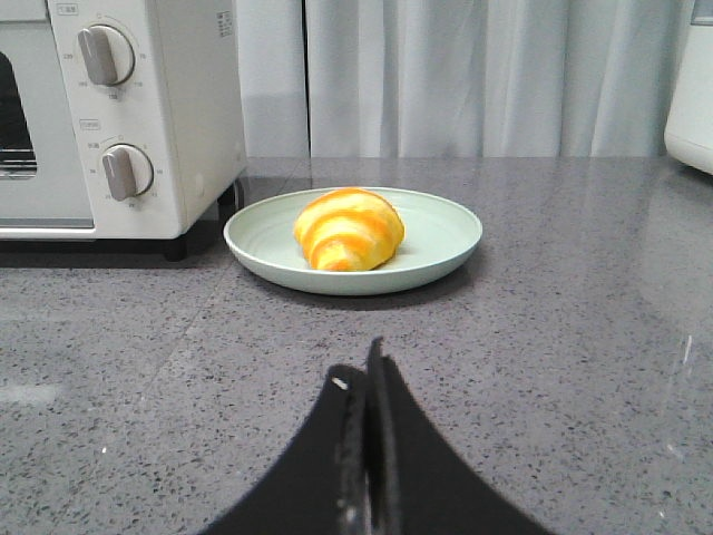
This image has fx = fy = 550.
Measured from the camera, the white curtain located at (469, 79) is 715 millimetres away.
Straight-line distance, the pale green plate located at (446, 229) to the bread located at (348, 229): 113 millimetres.
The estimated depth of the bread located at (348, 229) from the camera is 380 millimetres.
